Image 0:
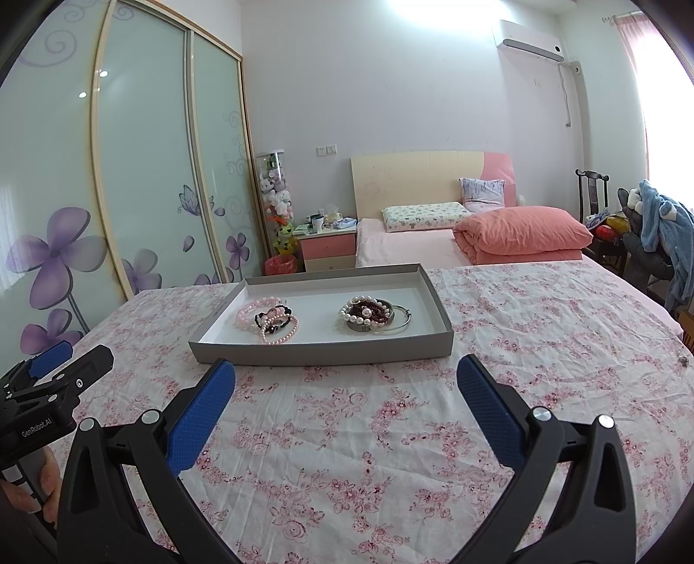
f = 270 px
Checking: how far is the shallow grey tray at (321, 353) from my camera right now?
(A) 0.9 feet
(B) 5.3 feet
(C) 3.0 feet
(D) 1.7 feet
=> (A)
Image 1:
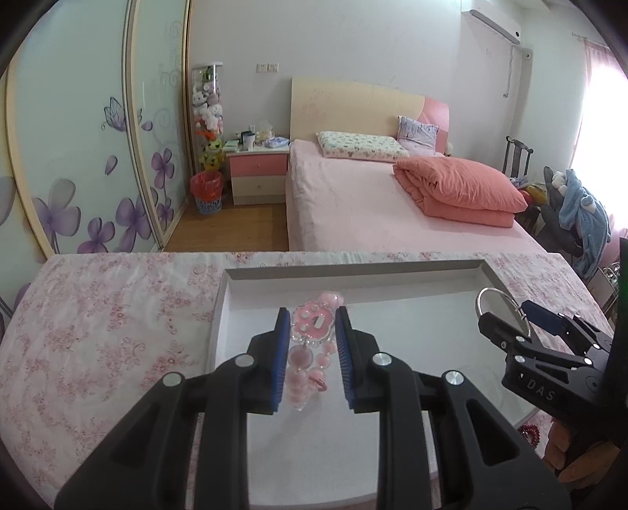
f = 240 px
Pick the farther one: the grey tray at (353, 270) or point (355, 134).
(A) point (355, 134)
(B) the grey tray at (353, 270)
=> (A)
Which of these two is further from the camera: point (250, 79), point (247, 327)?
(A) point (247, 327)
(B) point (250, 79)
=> (B)
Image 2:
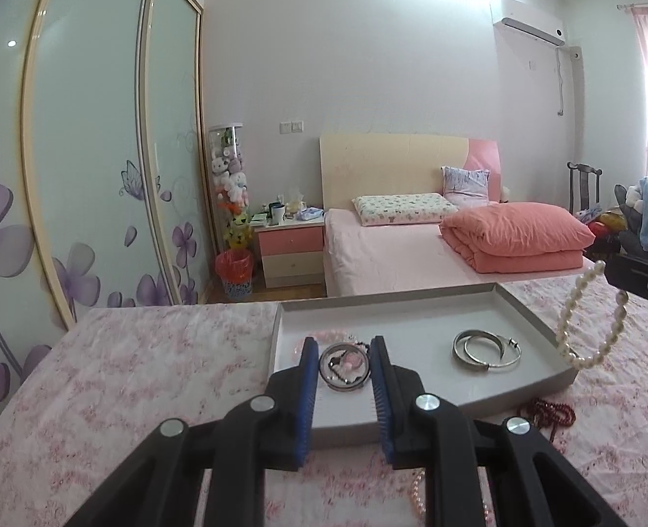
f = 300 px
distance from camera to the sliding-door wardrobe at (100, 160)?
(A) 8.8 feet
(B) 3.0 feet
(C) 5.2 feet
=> (B)
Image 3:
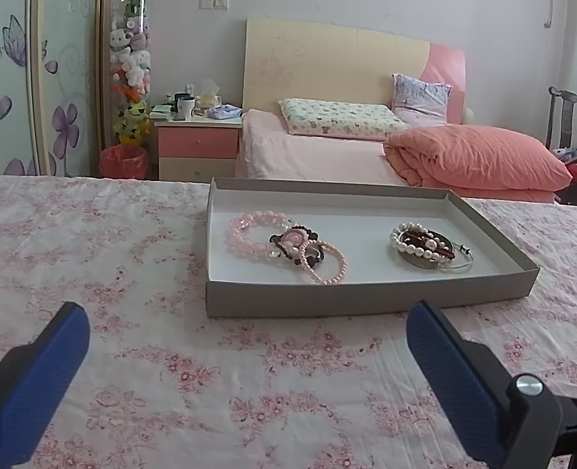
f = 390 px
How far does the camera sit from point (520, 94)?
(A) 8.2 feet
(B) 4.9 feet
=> (A)
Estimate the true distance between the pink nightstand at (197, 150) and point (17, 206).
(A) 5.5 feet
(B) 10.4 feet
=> (A)
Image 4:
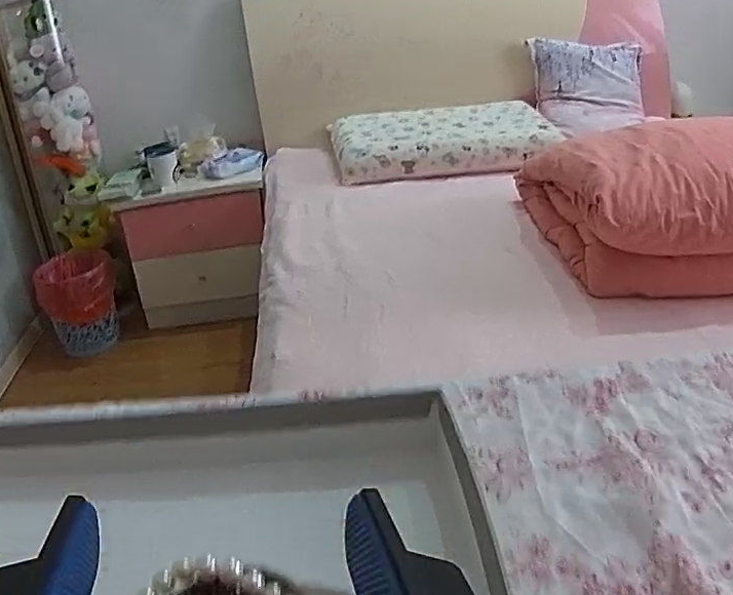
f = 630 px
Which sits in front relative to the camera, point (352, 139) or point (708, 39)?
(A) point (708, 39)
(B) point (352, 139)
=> (B)
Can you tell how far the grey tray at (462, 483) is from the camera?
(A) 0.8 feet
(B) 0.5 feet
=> (A)
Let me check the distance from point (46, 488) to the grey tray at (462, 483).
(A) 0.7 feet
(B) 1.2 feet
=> (A)
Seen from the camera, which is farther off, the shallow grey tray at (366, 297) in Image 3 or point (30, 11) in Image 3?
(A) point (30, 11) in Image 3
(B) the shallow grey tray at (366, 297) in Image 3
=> (A)
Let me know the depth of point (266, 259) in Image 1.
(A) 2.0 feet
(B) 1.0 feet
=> (B)
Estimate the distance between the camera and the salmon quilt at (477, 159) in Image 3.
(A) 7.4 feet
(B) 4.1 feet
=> (B)
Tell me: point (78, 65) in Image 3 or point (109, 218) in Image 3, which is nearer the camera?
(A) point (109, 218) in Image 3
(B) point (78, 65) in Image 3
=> (A)
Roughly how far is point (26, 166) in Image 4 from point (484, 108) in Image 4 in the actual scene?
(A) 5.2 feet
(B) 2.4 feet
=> (A)
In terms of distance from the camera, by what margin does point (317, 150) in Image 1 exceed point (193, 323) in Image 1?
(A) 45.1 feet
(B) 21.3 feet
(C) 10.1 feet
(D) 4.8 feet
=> (D)
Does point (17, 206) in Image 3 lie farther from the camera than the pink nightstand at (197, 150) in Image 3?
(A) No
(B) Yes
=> (A)
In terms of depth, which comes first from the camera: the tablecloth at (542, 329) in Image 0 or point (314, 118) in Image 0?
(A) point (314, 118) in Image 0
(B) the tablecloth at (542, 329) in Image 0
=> (B)
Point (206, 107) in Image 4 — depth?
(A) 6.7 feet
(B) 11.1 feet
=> (A)
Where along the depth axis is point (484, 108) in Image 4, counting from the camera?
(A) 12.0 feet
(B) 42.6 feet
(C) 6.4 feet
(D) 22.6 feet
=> (C)
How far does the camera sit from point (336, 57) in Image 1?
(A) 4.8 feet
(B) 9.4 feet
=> (A)
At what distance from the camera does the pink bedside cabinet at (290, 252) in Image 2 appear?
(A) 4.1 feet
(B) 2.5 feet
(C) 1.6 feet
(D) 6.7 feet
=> (D)
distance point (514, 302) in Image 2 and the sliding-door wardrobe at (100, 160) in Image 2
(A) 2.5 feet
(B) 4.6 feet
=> (B)
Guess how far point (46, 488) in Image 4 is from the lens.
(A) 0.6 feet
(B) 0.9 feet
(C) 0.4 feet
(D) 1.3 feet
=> (B)
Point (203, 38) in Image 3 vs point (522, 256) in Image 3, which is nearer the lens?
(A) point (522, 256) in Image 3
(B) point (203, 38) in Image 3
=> (A)
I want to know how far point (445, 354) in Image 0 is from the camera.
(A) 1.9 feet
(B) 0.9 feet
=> (B)
